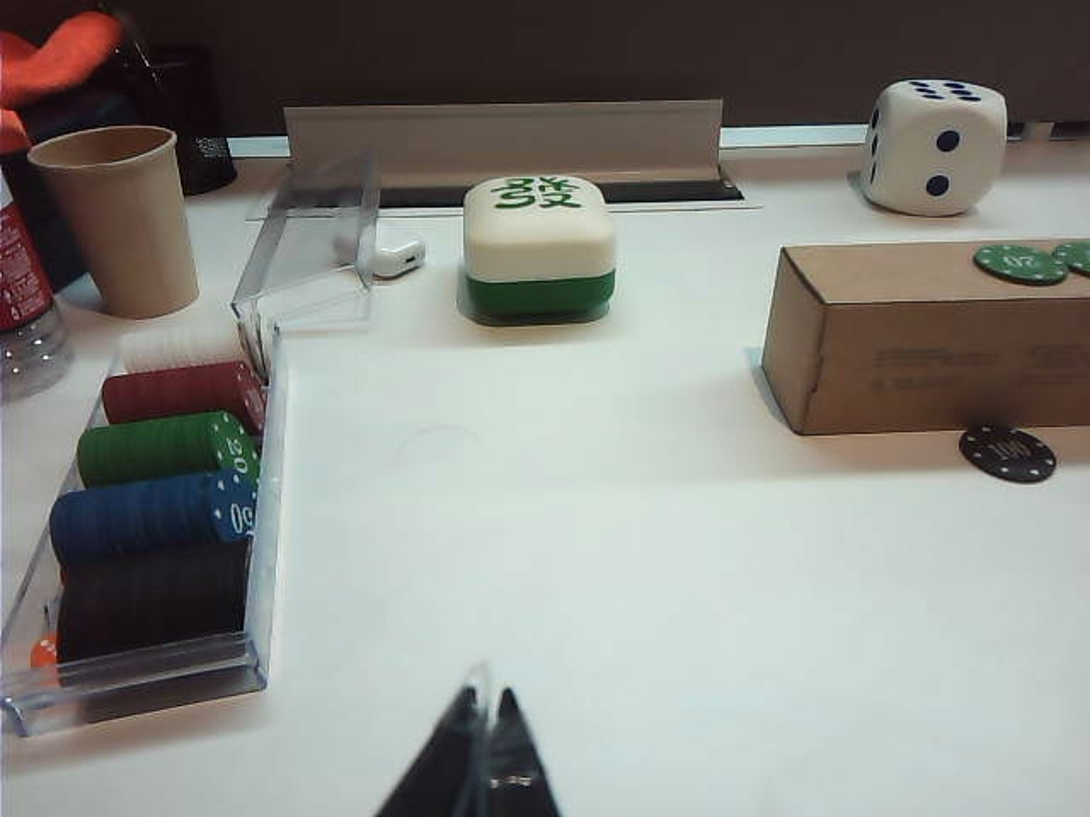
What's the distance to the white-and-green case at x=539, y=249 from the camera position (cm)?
about 41.6 cm

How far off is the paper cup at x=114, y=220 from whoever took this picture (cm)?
about 41.7 cm

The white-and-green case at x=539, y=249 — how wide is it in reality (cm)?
about 8.3 cm

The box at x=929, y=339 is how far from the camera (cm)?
about 33.2 cm

